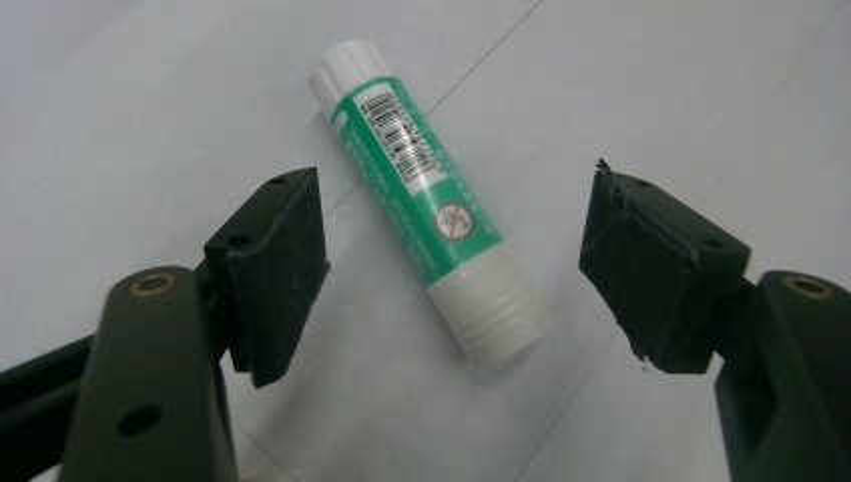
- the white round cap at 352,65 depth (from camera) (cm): 12.0
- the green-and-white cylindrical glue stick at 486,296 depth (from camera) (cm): 11.0
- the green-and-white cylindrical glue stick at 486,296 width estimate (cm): 2.1
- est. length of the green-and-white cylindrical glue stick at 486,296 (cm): 9.4
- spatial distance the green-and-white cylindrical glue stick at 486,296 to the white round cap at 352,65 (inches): 2.9
